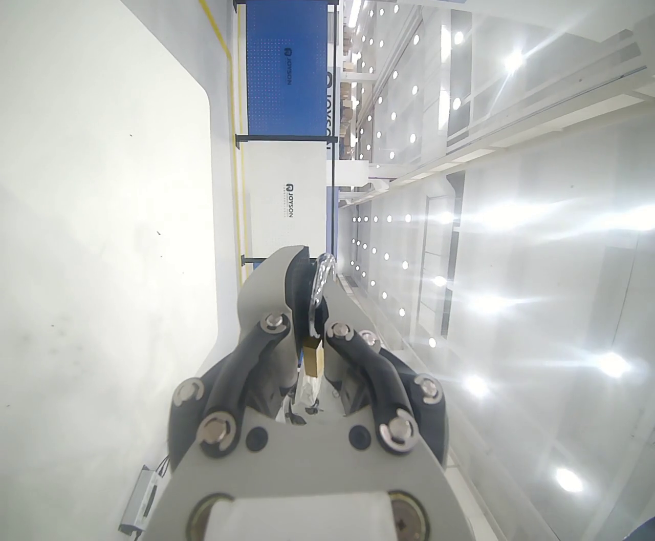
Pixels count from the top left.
Input: For the log: distance between the spot at x=283, y=75 and the spot at x=249, y=154 (feet)?
Output: About 3.1 feet
Input: Give me the depth of the spot at x=249, y=154. Give it in feet.
Output: About 9.3 feet
Input: Say which is nearer to the lens: the spot at x=580, y=247 or the spot at x=283, y=75.
Output: The spot at x=283, y=75
Input: Which of the spot at x=525, y=506 and the spot at x=149, y=492 is at the front, depth-wise?
Output: The spot at x=149, y=492
Input: Depth to the spot at x=326, y=187, please. Give it in feet.
Output: About 9.6 feet
Input: Give me the depth of the spot at x=562, y=139. Give it in feet.
Output: About 10.7 feet
